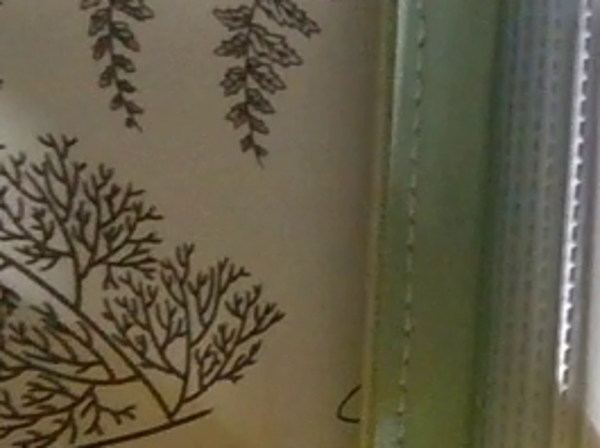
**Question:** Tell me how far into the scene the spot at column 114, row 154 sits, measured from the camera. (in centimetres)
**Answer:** 8.9

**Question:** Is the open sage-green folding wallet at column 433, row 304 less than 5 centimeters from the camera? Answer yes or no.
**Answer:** no

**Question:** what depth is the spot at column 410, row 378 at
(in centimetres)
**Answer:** 9.8

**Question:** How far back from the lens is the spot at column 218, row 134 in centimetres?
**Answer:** 9.1

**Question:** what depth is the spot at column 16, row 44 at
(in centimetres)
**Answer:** 8.5

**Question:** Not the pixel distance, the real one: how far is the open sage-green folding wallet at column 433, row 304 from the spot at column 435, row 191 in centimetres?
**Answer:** 1.3

